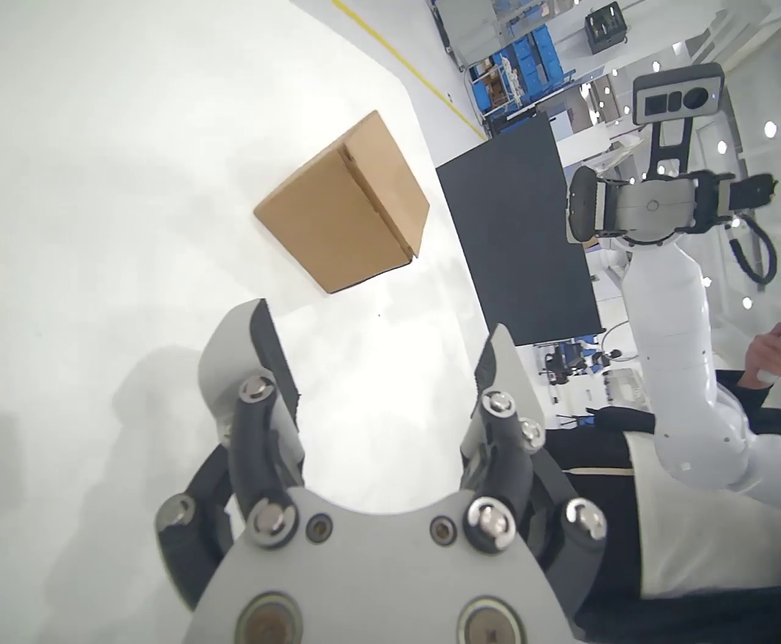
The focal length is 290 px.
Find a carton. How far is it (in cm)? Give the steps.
Pixel: (348, 208)
Edges: (312, 158), (398, 268)
Size in pixels = √((398 - 312)² + (268 - 158)²) = 140 px
True size ≈ 8.5 cm
Depth = focal length · true size / size in pixels = 290 · 8.5 / 140 = 17.6 cm
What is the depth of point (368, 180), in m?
0.167
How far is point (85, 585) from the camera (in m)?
0.098
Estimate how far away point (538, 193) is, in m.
0.928
